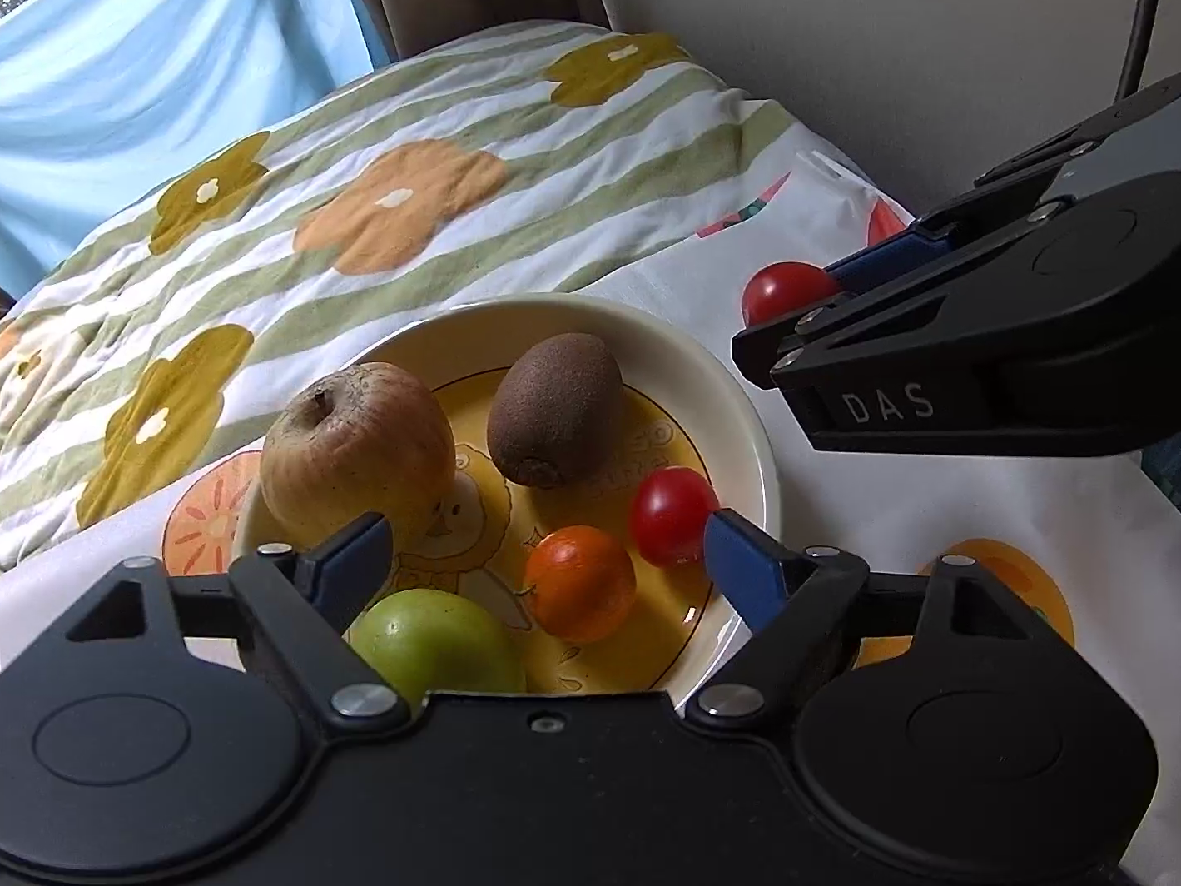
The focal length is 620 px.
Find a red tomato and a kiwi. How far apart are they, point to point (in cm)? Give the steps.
Red tomato: at (669, 516), depth ≈ 18.9 cm
Kiwi: at (558, 409), depth ≈ 21.2 cm
Difference in the image plane ≈ 4.7 cm
Depth difference = 21.2 − 18.9 = 2.3 cm
Total distance = √(difference in the image plane² + depth difference²) = √(4.7² + 2.3²) = 5.2 cm
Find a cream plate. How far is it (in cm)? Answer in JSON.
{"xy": [751, 437], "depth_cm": 19.4}
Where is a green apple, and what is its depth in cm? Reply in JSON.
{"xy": [439, 639], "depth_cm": 15.5}
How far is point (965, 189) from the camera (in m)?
0.64
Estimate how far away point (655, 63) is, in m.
0.79
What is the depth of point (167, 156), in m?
1.22
